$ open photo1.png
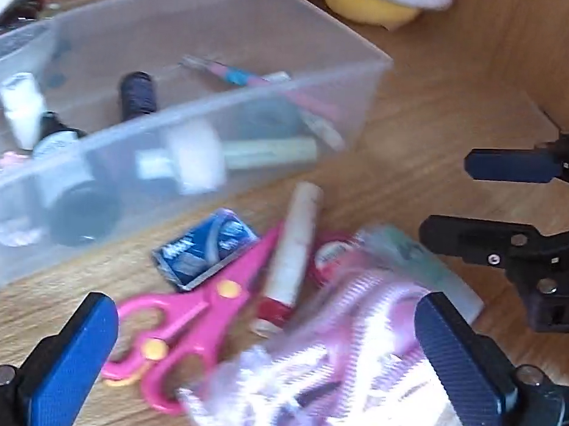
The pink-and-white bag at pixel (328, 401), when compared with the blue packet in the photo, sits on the right.
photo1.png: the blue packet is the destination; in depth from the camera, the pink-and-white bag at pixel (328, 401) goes farther
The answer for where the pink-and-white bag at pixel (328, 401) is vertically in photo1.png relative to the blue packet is down.
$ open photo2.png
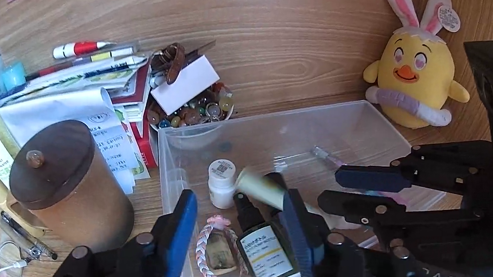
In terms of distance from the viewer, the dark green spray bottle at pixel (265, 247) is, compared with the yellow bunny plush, closer.
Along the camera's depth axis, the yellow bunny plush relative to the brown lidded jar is farther.
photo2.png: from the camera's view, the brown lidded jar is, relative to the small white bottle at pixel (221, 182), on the left.
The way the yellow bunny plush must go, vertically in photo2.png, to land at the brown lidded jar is down.
